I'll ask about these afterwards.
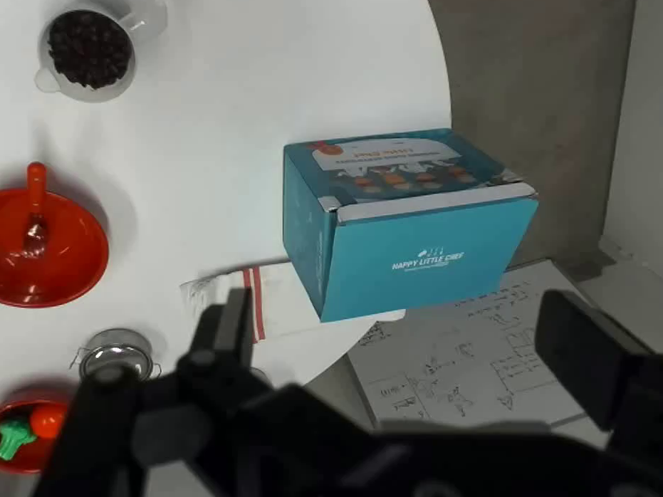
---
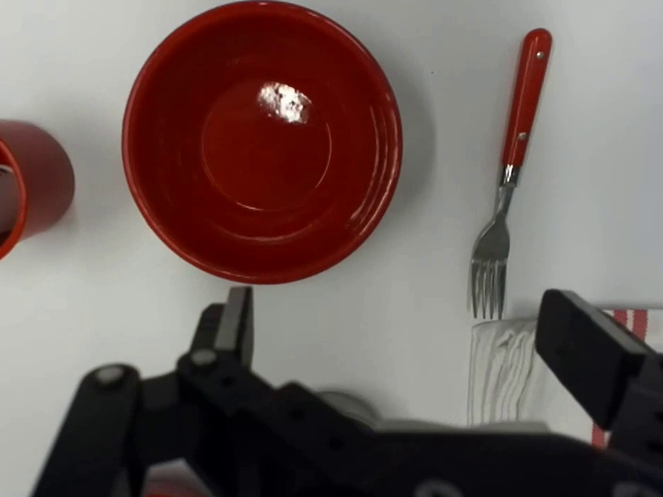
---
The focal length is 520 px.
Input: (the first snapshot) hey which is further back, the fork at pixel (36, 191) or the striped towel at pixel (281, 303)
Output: The striped towel
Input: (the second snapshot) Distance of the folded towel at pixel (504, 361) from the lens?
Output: 383 mm
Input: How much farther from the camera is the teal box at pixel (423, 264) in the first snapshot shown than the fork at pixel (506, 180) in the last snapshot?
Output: 217 mm
